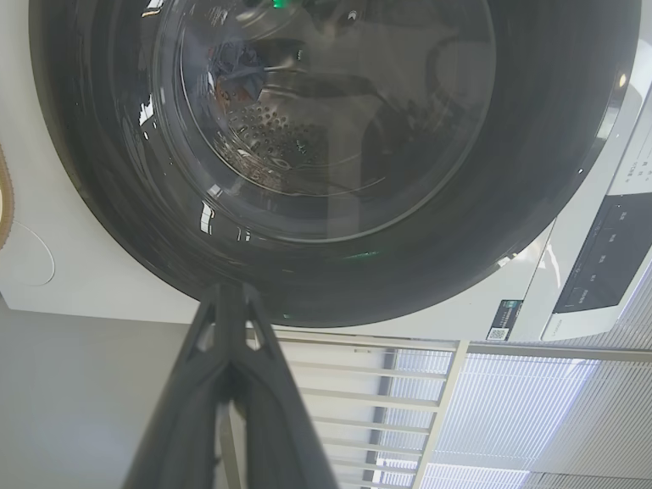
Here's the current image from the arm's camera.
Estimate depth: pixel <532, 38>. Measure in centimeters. About 33.0cm
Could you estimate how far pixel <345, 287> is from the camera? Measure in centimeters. About 44.1cm
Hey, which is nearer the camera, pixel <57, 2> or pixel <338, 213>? Pixel <57, 2>
